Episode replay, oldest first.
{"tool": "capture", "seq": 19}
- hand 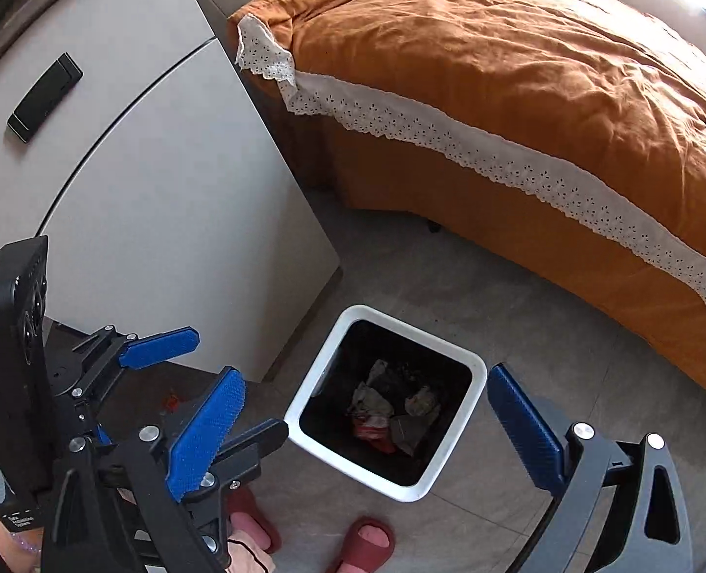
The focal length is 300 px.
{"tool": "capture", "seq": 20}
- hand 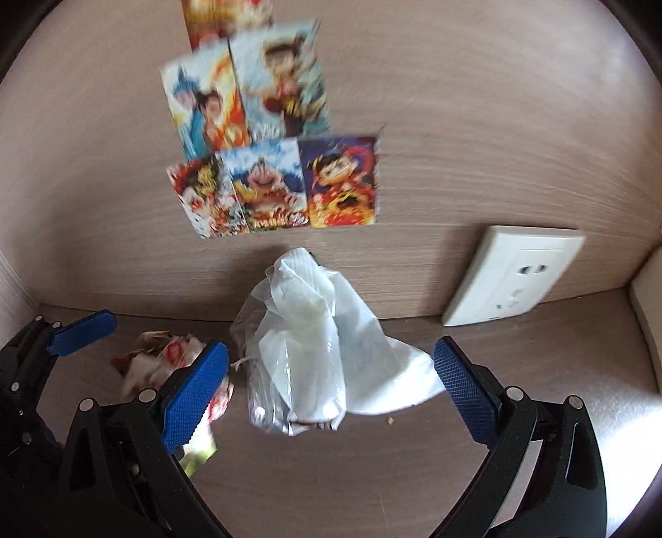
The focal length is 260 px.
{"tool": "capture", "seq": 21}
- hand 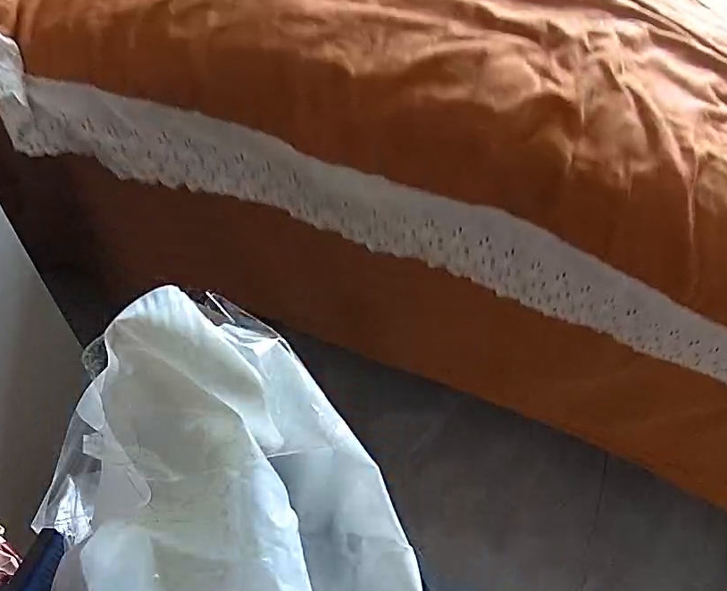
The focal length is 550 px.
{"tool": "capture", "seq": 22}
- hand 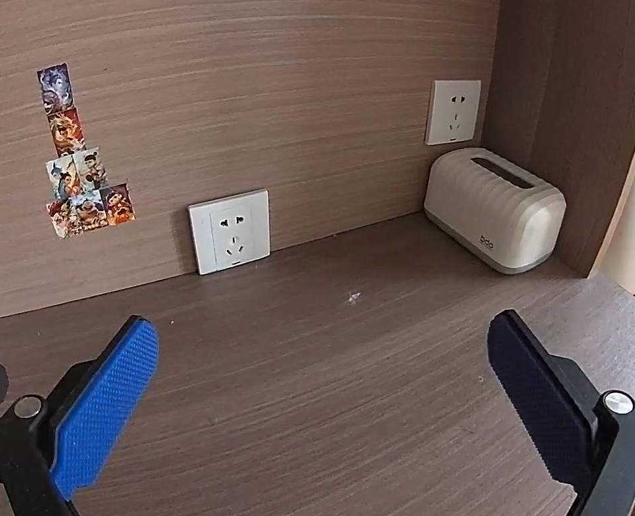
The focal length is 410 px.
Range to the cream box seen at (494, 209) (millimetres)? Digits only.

426

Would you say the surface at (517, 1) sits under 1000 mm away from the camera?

Yes

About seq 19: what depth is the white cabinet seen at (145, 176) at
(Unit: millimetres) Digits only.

231

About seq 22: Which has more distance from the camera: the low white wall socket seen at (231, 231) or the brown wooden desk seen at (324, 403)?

low white wall socket

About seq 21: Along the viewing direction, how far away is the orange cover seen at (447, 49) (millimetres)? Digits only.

404

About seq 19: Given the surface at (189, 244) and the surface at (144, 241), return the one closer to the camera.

surface at (144, 241)

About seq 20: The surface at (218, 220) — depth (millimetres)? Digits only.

101

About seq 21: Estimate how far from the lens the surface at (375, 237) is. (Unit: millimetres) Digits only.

475

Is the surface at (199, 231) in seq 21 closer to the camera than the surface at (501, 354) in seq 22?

No

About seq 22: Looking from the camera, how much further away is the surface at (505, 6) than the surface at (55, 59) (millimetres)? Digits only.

158

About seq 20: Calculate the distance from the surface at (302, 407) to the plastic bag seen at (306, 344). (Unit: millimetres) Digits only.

27

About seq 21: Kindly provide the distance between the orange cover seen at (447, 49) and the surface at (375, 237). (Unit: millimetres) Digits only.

174

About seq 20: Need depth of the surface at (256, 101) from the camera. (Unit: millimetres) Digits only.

65

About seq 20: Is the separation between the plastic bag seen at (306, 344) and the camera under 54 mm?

No

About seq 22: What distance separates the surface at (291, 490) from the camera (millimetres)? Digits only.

255

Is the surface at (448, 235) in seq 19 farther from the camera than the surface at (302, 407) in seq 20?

Yes

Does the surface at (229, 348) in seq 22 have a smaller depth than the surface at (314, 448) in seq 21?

No

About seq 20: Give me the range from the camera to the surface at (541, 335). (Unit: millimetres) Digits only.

142

